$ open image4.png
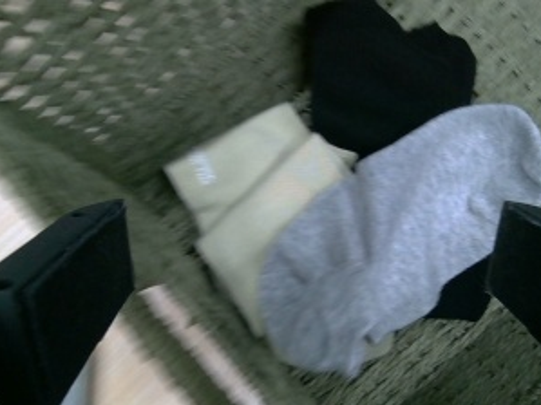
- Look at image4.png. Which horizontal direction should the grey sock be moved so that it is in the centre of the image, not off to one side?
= left
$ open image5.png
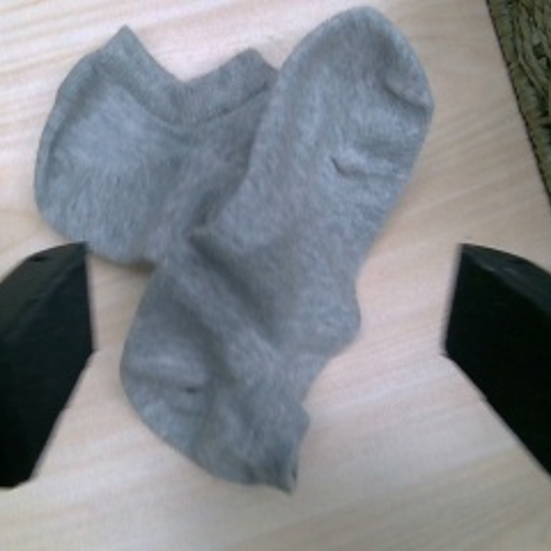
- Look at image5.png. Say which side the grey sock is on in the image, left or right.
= left
